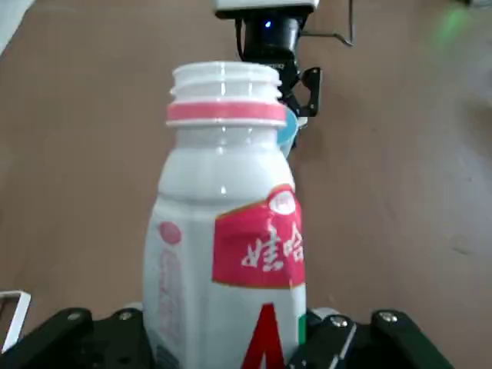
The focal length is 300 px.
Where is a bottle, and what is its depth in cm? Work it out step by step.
Location: (185, 247)
Opposite edges: (151, 215), (300, 215)
Apparent size = 300 - 151 = 149 px
Real size ≈ 4.6 cm
Distance from the camera = focal length * real size / apparent size = 300 * 4.6 / 149 = 9.3 cm
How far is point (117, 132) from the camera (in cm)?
45.3
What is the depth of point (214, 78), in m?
0.088
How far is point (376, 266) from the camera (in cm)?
34.5
